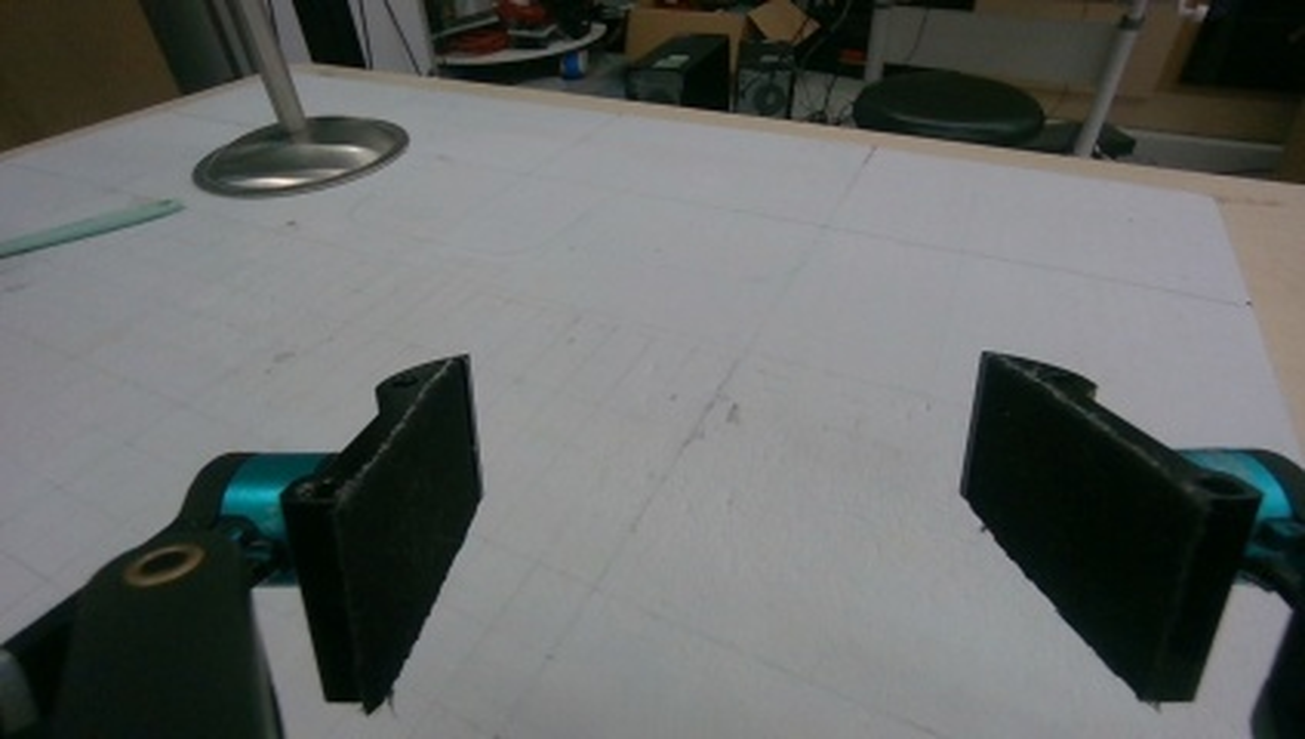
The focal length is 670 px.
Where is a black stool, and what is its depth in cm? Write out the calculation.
Position in the image: (946, 103)
Endpoints: (861, 93), (1044, 118)
Span in pixels = √((1044 − 861)² + (118 − 93)²) = 185 px
Actual span ≈ 30.3 cm
Distance from the camera = focal length × actual span ÷ span in pixels = 670 × 30.3 ÷ 185 = 109.7 cm
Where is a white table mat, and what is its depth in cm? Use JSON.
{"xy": [860, 309], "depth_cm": 30.9}
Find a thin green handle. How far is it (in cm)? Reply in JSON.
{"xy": [84, 229], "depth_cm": 40.3}
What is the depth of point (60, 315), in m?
0.329
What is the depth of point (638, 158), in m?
0.459
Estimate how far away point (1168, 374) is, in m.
0.266
